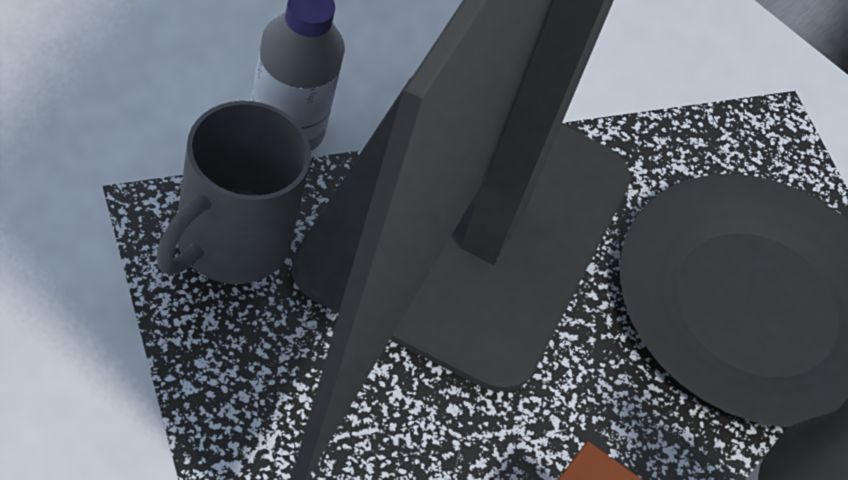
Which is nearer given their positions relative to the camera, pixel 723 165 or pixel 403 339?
pixel 403 339

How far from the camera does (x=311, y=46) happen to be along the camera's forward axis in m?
1.043

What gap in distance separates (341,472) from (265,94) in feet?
0.830

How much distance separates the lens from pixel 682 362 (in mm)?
1071

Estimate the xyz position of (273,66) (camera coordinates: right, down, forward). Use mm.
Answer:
(-95, -109, 1054)

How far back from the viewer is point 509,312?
107.0 centimetres

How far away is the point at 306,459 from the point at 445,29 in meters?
0.304

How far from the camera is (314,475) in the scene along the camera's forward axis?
98.9 centimetres

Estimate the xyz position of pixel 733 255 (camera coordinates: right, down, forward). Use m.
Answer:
(0.211, 0.011, 1.139)

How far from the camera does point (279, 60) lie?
3.444 ft

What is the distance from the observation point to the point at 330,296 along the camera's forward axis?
105.0 centimetres

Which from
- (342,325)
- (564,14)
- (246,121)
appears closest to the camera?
(342,325)

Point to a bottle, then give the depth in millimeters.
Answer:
(301, 65), 1048 millimeters

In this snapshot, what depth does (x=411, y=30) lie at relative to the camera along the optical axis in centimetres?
120.5

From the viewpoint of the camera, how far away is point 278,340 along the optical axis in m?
1.036

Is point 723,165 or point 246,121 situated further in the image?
point 723,165

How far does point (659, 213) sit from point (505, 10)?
1.401 feet

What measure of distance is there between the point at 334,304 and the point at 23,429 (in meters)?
0.205

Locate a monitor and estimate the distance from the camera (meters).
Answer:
(425, 187), 0.769 meters
